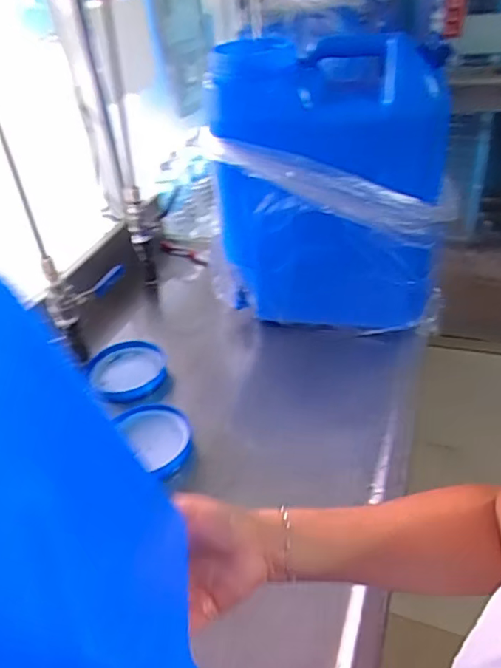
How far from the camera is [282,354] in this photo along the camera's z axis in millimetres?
899

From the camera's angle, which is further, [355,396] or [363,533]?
[355,396]

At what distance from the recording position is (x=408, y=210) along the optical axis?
0.729 meters

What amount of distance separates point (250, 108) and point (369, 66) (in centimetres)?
17.2

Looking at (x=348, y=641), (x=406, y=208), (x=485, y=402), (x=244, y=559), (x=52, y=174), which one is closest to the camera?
(x=244, y=559)

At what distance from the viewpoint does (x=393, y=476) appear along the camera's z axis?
2.221ft

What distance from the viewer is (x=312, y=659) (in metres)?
0.546

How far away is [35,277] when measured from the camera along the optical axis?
785 mm

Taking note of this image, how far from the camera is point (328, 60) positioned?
705mm

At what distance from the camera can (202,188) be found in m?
1.248

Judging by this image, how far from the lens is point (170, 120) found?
1.241 m

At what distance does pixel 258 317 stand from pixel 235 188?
239 millimetres

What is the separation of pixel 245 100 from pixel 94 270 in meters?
0.455

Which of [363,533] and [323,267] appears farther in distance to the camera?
[323,267]

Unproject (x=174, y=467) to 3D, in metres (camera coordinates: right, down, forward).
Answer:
(-0.098, 0.171, 0.689)

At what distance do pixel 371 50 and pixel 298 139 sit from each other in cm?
14.6

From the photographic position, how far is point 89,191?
43.58 inches

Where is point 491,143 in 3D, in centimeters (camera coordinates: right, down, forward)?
(106.0, -83.9, 236.5)

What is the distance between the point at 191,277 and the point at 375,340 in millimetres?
442

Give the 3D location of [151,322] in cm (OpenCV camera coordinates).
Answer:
(-20.5, -2.4, 111.4)

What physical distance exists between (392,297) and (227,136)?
34.9 centimetres

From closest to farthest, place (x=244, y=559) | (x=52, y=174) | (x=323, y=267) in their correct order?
(x=244, y=559) → (x=323, y=267) → (x=52, y=174)

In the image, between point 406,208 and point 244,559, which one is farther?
point 406,208
